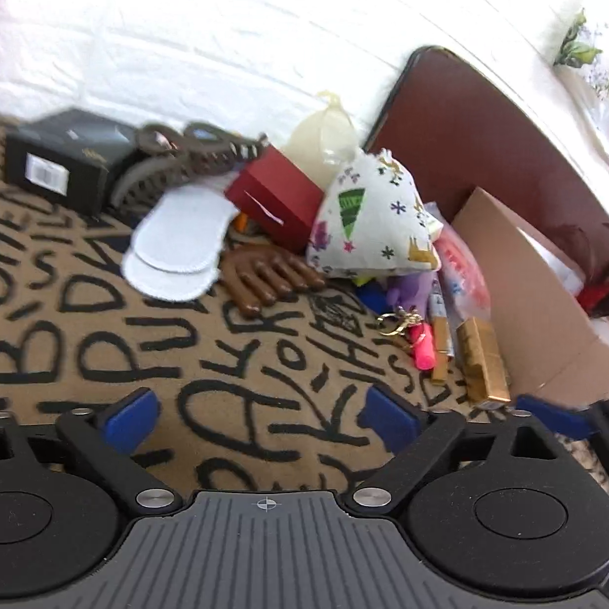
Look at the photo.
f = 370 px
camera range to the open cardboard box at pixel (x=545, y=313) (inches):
10.6
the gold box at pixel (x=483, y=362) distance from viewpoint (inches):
10.7
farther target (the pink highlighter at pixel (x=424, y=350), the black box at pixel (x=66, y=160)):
pink highlighter
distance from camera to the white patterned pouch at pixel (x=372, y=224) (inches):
10.4
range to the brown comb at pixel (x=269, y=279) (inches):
10.5
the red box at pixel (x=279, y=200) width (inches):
2.9
